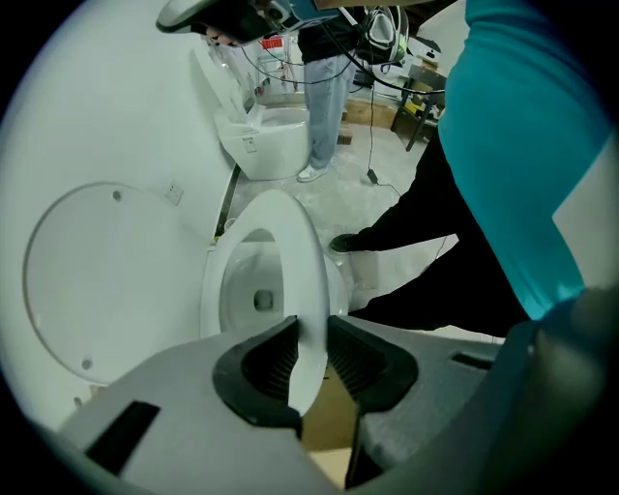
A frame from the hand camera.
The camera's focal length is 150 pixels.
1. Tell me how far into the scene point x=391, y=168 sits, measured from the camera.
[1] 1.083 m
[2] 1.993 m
1
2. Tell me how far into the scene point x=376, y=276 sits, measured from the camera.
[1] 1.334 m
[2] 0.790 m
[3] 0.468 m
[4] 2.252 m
2
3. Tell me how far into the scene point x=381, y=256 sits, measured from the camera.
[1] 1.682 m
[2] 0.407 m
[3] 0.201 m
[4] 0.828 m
4
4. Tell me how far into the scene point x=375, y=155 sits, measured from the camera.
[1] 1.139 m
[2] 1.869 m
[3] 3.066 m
1
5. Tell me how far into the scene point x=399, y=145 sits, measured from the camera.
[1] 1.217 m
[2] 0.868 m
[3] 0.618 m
1
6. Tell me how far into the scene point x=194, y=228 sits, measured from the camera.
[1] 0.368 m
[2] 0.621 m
2
